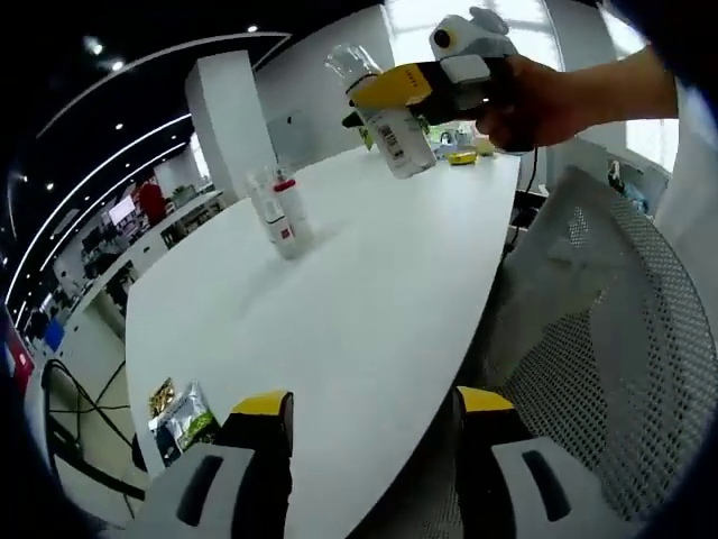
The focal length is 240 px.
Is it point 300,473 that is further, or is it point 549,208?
point 549,208

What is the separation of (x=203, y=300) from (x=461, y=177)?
0.71m

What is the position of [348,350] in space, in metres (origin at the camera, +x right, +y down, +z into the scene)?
(-0.023, 0.070, 0.240)

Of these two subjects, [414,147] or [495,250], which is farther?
[495,250]

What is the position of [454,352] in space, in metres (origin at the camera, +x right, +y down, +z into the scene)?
(0.082, 0.065, 0.212)

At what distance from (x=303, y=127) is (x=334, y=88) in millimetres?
781

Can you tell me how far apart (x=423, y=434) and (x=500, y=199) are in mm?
499

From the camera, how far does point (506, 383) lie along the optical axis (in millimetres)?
164

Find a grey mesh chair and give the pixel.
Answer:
(589, 337)

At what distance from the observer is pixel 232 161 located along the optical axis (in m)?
2.16

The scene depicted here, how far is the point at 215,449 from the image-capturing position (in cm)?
5.2

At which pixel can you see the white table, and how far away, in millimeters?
(370,281), 320 millimeters

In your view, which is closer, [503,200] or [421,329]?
[421,329]

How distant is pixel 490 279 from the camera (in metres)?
0.28

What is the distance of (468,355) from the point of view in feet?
0.70

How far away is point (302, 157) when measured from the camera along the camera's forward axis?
10.121 feet

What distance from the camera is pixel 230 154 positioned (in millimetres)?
2107

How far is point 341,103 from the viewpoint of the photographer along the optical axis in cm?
229.2

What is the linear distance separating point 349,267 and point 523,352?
262 millimetres
